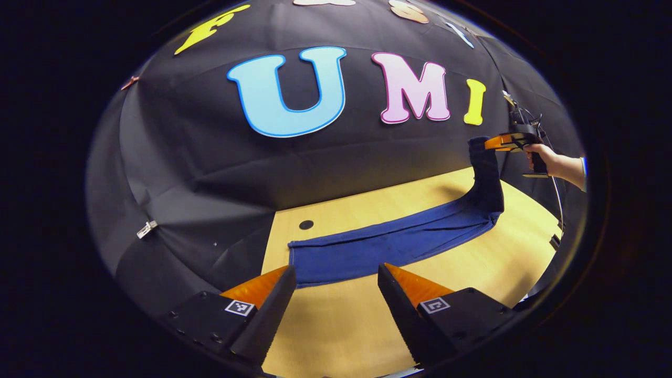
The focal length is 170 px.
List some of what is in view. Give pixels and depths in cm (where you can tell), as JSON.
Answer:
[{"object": "black cloth wall", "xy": [315, 157], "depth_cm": 53.8}, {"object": "wooden table", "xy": [346, 325]}]

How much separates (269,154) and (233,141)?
0.129 m

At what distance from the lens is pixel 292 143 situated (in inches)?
19.18

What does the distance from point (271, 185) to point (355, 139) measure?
34.3 centimetres

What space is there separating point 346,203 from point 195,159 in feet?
1.967

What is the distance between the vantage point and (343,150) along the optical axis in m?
0.539

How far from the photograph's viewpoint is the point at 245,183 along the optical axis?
20.87 inches

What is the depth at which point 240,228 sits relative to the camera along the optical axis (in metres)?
0.612

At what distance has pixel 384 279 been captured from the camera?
0.127 m

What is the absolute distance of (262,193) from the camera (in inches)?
22.93

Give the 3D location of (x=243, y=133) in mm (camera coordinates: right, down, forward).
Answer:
(-273, -200, 419)

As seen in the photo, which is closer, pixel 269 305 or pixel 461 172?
pixel 269 305

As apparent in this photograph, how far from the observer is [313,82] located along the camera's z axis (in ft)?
1.210

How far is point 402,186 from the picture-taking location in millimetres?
691

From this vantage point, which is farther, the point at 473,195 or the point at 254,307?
the point at 473,195

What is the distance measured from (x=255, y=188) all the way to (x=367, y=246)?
1.431ft

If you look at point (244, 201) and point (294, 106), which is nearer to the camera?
point (294, 106)

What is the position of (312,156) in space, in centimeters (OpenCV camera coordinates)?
(-7.6, -13.5, 53.2)
